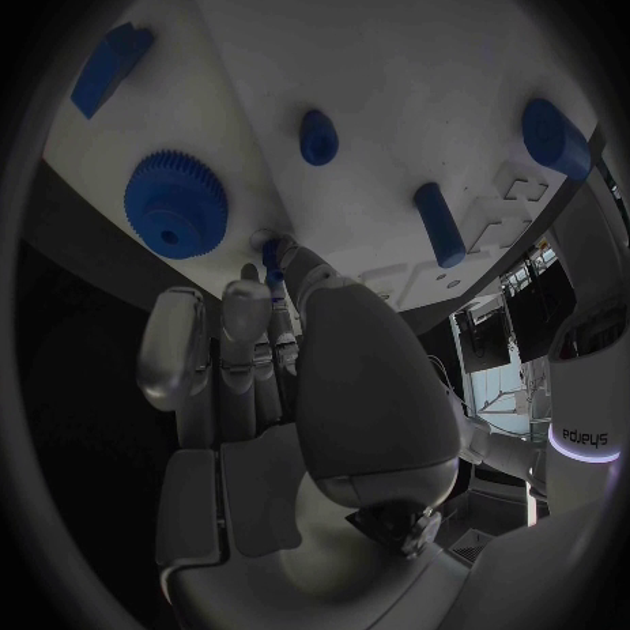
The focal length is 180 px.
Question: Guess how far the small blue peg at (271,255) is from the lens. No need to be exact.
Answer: 5 inches

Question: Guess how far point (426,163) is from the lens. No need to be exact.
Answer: 3 inches

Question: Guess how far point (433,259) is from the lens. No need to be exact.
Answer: 7 inches

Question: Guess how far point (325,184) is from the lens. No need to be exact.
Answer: 3 inches

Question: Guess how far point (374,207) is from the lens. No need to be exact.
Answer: 4 inches

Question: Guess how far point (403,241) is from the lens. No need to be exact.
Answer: 6 inches

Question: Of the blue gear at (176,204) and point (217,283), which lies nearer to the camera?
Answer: the blue gear at (176,204)

